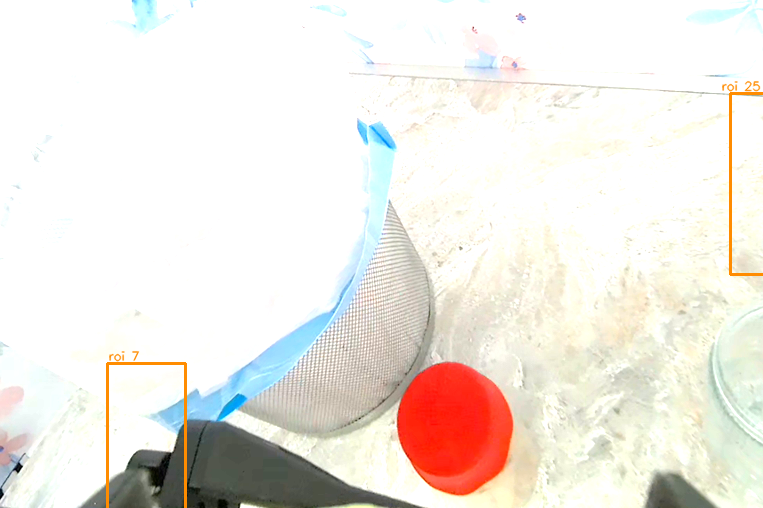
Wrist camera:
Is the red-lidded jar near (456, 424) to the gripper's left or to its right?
right
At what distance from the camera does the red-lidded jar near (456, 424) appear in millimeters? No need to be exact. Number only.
321
